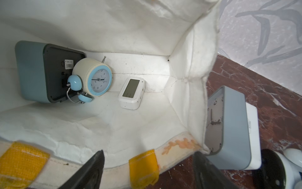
- What is the maximum extent of the white digital clock near (131, 92) in mm? Digits only.
= 89
- Which object has the greater depth, the blue-grey square clock near (32, 70) or the twin-bell alarm clock near (96, 78)?
= twin-bell alarm clock
- To grasp the white digital clock near (131, 92), what opening width is needed in mm? Digits only.
= 57
